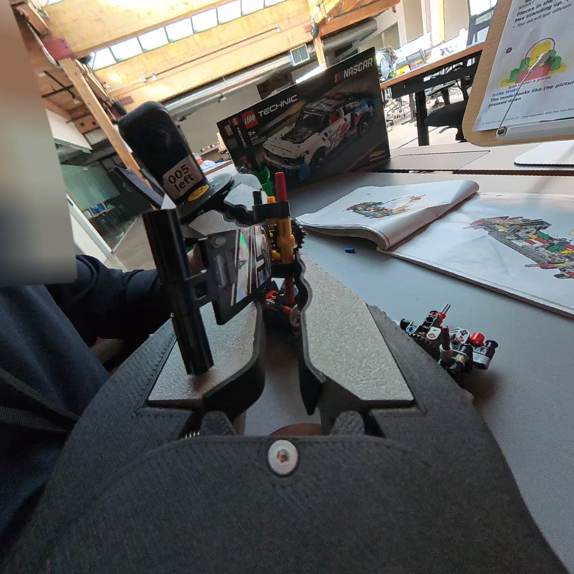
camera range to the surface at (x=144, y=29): 3.798 metres
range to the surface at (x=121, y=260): 3.757 metres
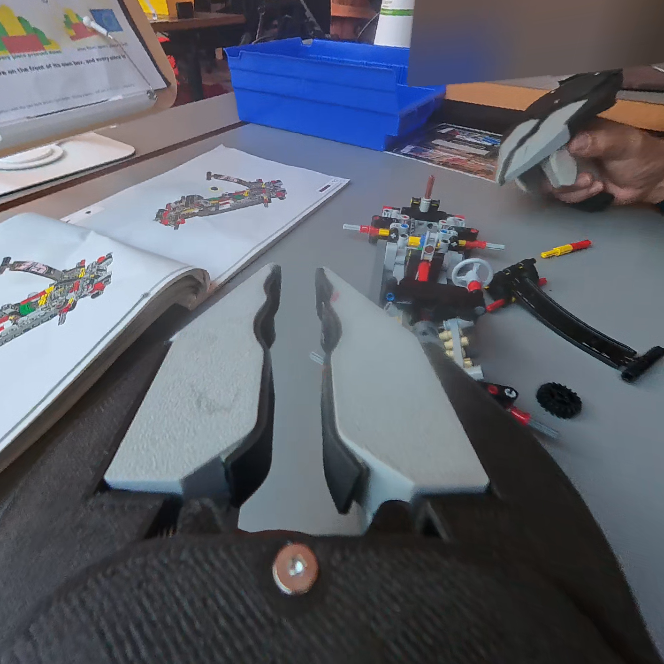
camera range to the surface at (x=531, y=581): 0.057 metres
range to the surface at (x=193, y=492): 0.064 metres
